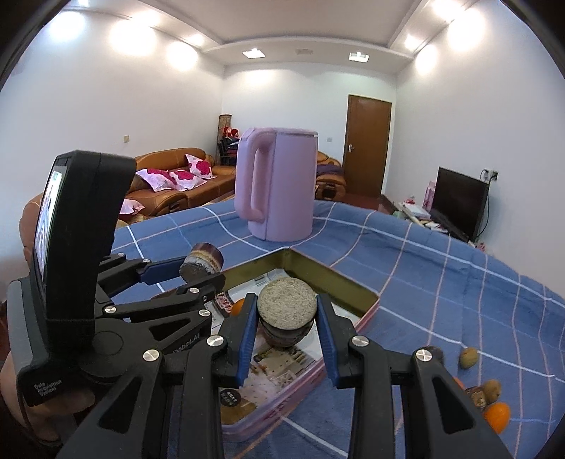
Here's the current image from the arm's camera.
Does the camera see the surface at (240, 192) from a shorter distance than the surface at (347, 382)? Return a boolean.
False
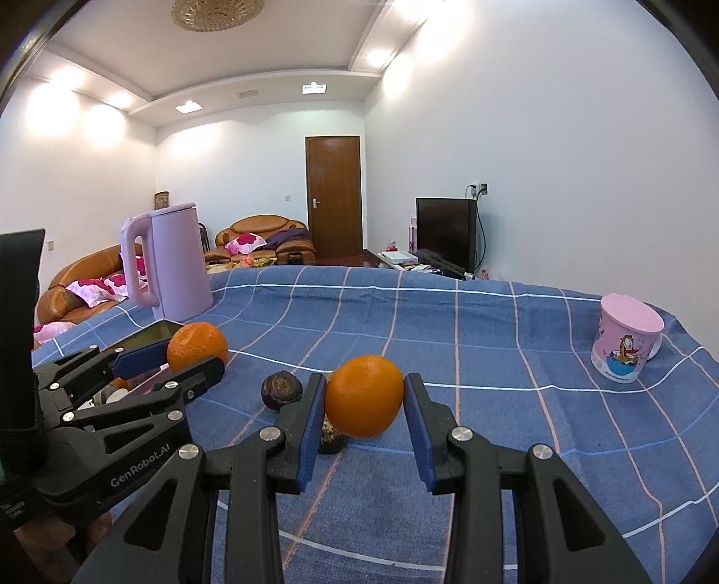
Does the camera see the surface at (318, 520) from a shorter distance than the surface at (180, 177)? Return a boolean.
True
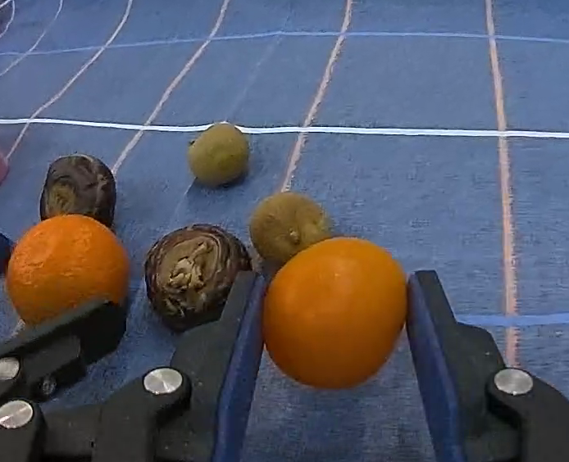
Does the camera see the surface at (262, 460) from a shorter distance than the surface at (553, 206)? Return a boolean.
True
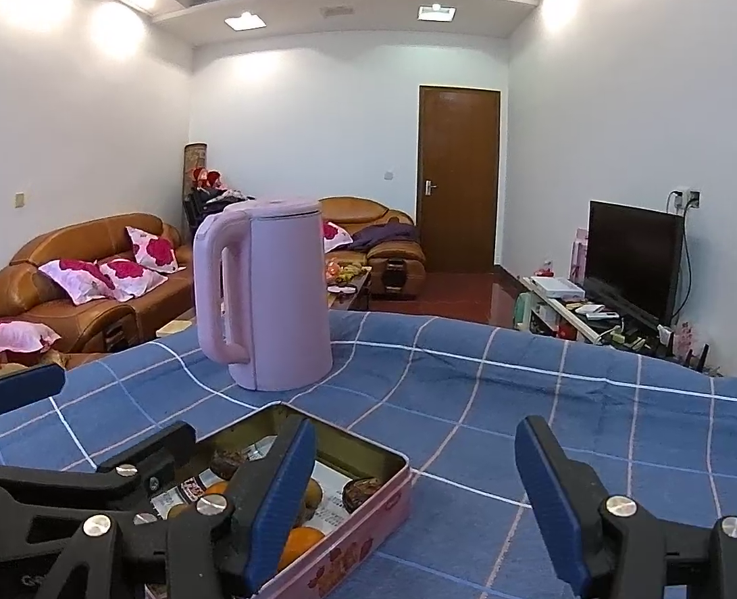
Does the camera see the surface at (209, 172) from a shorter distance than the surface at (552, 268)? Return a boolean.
False
